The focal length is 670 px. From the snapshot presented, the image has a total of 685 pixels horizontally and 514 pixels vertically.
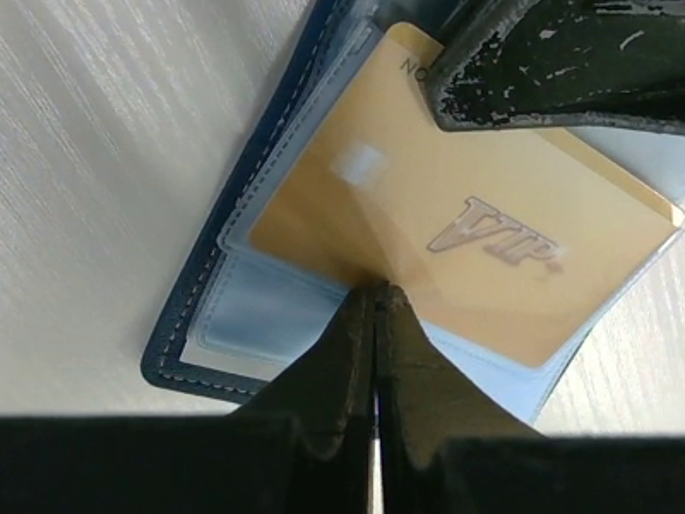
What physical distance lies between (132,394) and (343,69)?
84 mm

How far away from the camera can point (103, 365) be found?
0.470 feet

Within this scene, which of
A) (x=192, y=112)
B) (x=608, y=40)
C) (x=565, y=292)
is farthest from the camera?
(x=565, y=292)

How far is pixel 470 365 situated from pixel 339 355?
2.80 inches

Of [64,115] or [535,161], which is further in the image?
[535,161]

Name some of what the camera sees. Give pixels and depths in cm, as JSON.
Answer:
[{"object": "gold credit card", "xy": [466, 235], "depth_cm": 14.3}]

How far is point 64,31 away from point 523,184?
0.091 m

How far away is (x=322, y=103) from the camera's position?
0.401 ft

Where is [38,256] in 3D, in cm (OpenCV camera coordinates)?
(-5.7, 0.0, 12.7)

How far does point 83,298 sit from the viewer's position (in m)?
0.134

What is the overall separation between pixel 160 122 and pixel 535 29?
6.7 centimetres

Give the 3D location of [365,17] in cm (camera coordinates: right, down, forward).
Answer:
(0.4, -4.3, 11.7)

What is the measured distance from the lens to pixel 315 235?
136 millimetres

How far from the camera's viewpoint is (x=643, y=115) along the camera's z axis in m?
0.106

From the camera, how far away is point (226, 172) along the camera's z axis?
0.129m

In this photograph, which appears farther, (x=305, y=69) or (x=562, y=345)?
(x=562, y=345)

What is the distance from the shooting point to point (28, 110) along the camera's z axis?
11.4 centimetres

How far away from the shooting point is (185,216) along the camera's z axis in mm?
132
